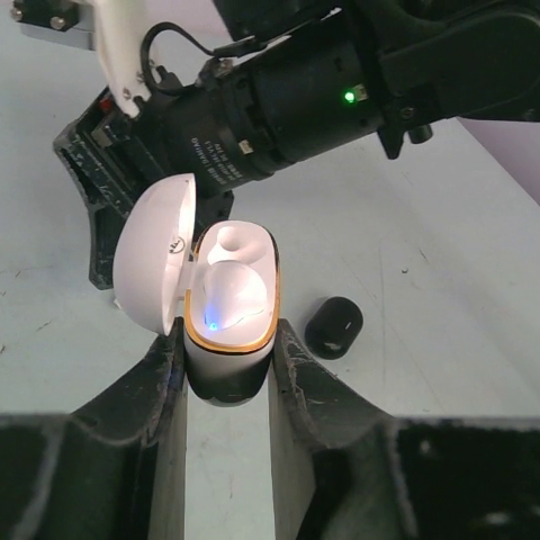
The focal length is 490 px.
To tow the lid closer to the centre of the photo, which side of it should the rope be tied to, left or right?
Right
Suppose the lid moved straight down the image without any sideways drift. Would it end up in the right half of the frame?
No
